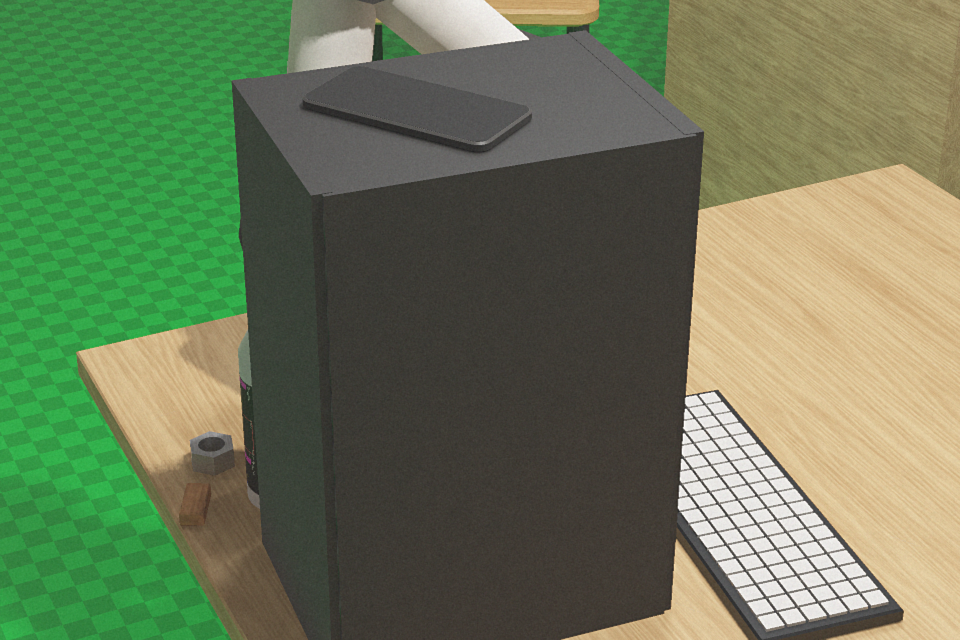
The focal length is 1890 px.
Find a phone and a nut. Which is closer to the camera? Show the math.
Phone: pixel (418, 108), depth ≈ 136.7 cm
Nut: pixel (212, 453), depth ≈ 173.1 cm
Compare the depths: 136.7 < 173.1
Answer: phone
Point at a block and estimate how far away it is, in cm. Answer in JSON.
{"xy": [195, 504], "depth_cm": 167.3}
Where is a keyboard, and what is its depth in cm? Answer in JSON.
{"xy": [767, 536], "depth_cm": 163.3}
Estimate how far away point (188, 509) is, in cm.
166.6
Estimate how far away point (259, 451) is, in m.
1.586
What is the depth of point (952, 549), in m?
1.644
